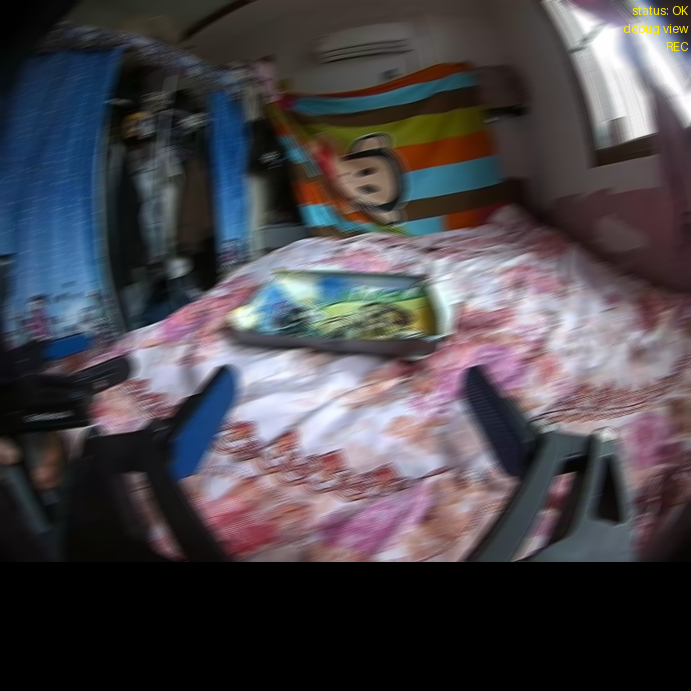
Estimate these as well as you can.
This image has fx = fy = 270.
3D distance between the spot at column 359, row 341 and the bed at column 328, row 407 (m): 0.145
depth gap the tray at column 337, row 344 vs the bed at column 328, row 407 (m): 0.142
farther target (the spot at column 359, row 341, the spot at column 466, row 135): spot at column 466, row 135
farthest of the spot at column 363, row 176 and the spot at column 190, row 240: spot at column 363, row 176
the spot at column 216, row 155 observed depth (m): 1.132
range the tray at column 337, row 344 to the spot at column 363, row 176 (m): 1.583
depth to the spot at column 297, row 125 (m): 1.569
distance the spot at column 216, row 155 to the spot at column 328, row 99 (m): 0.946
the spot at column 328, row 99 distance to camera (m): 1.526
